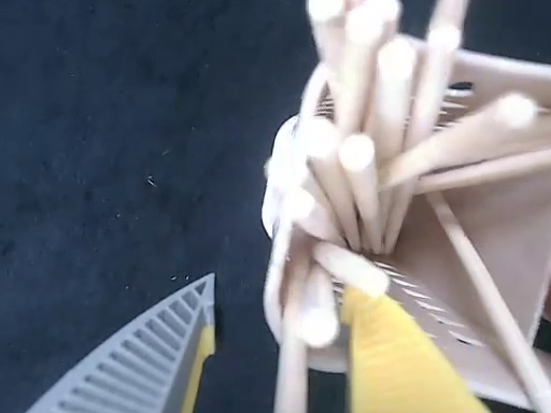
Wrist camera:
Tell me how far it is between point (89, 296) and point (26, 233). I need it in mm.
49 millimeters
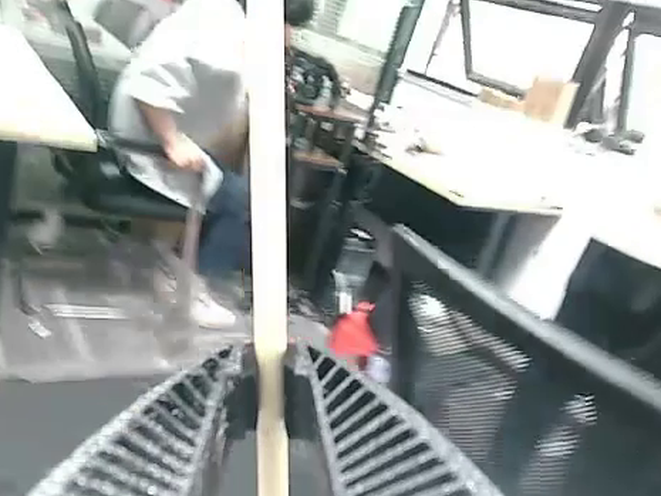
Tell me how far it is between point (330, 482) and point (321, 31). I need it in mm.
3271 millimeters
